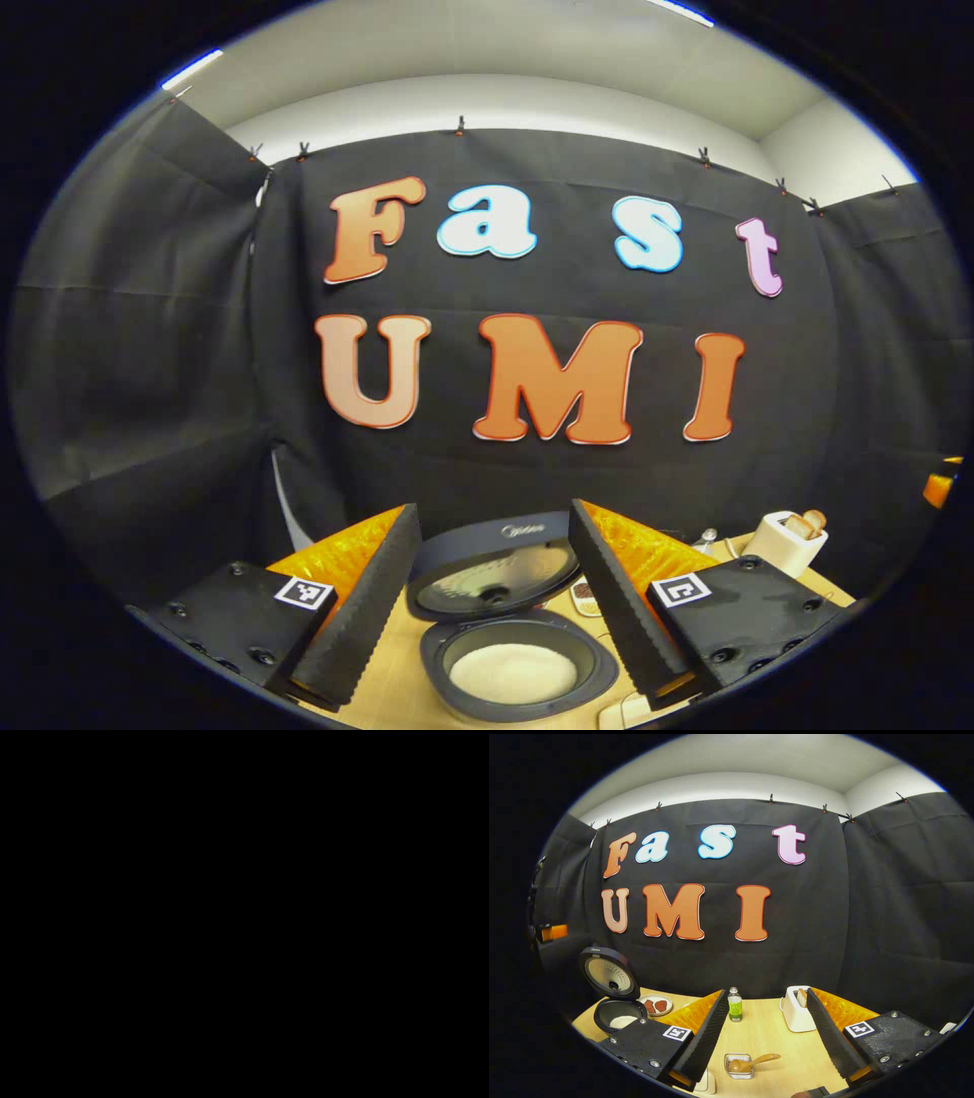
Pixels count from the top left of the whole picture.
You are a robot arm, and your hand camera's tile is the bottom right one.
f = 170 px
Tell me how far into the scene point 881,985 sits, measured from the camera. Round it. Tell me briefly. Point 881,985 is at a depth of 47 cm.
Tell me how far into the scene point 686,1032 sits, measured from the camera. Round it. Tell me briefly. Point 686,1032 is at a depth of 7 cm.
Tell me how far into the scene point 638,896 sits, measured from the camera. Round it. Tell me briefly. Point 638,896 is at a depth of 84 cm.
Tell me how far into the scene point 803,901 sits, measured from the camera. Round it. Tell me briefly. Point 803,901 is at a depth of 81 cm.
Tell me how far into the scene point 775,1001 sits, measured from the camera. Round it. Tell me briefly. Point 775,1001 is at a depth of 75 cm.
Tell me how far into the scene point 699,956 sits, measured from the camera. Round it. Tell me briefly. Point 699,956 is at a depth of 85 cm.
